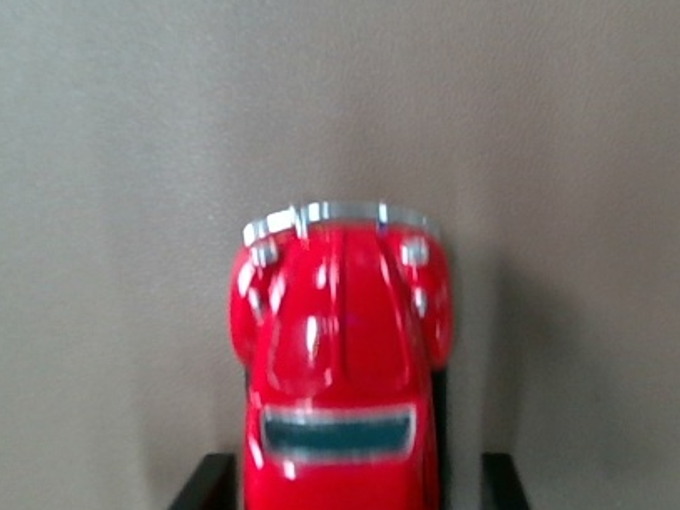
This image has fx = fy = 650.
In the gripper's camera frame, the direction toward the glossy red toy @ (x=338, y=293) is up.
From the look of it, the glossy red toy is 13 centimeters from the camera.
